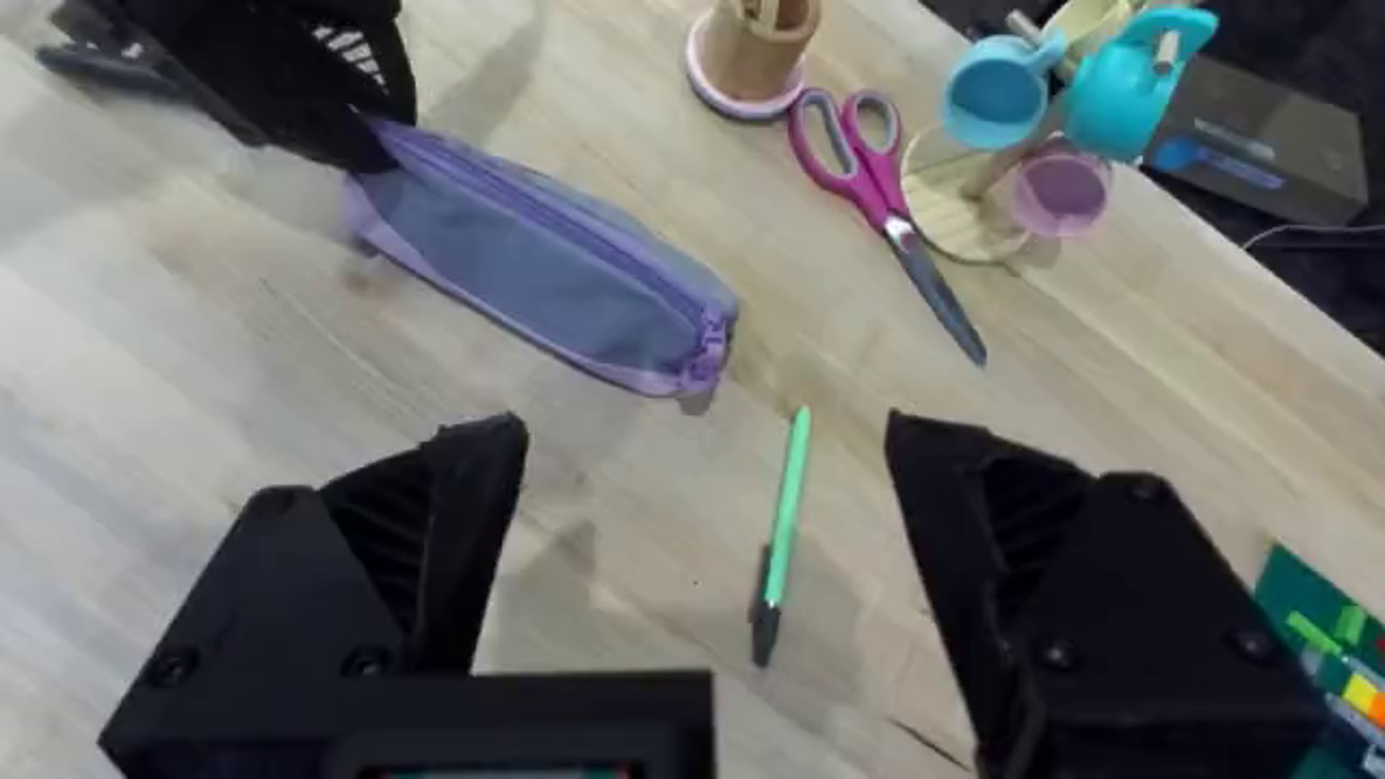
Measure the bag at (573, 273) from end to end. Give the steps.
True size ≈ 18.5 cm
Edge pixels: (385, 171), (725, 357)
Size in pixels = √((725 − 385)² + (357 − 171)²) = 388 px
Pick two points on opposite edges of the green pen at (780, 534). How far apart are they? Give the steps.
True size ≈ 14.4 cm
Edge pixels: (755, 663), (806, 409)
Size in pixels = √((806 − 755)² + (663 − 409)²) = 259 px
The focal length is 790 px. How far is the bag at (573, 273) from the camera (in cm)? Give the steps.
Depth = focal length × true size / size in pixels = 790 × 18.5 / 388 = 37.7 cm
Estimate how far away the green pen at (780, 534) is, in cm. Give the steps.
Depth = focal length × true size / size in pixels = 790 × 14.4 / 259 = 43.9 cm
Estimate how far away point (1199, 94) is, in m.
1.64
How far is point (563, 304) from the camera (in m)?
0.40
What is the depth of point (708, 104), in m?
0.51
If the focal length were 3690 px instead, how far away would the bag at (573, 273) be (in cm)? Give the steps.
Depth = focal length × true size / size in pixels = 3690 × 18.5 / 388 = 175.9 cm
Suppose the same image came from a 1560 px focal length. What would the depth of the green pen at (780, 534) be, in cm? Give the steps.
Depth = focal length × true size / size in pixels = 1560 × 14.4 / 259 = 86.7 cm
